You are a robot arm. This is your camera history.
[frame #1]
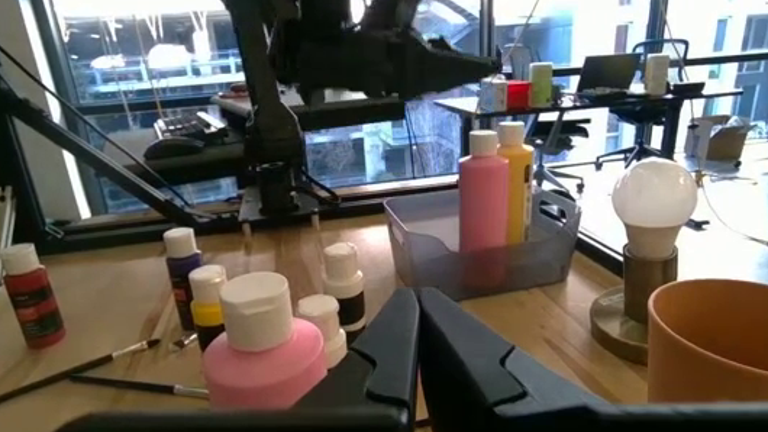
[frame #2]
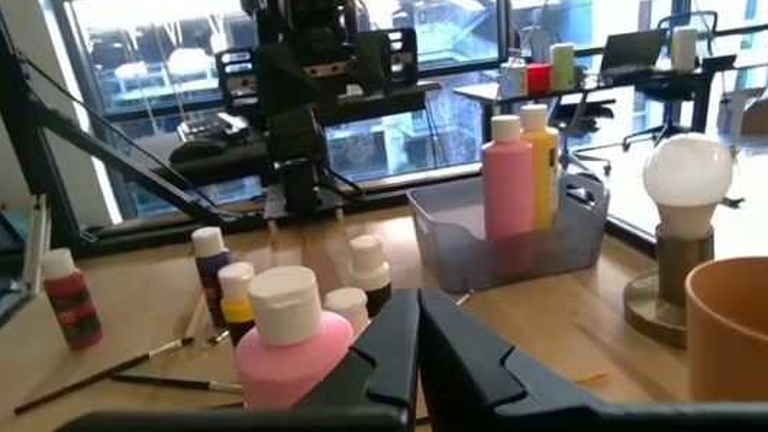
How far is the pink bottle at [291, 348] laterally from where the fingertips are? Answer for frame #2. Left by 0.045 m
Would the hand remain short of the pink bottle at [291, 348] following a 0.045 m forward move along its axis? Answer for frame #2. Yes
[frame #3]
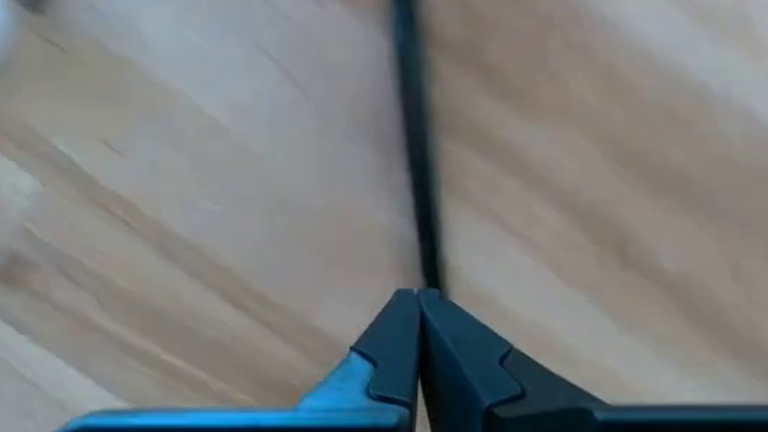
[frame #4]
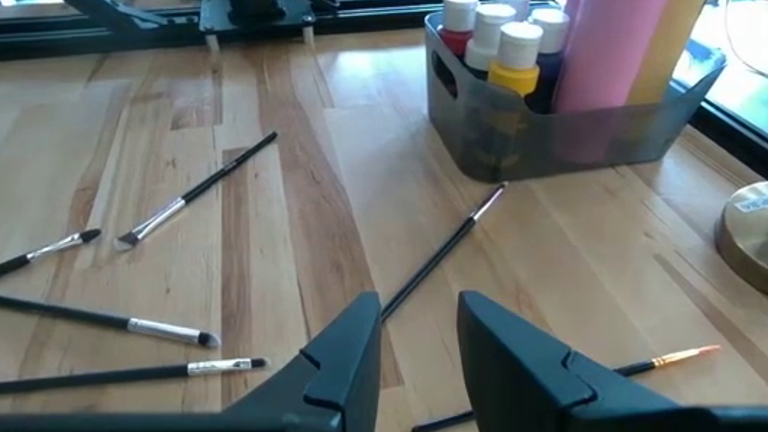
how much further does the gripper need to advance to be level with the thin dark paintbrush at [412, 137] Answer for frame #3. Around 0.034 m
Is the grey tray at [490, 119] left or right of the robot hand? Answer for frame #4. Right
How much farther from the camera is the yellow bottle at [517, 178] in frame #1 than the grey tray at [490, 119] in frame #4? 0.185 m
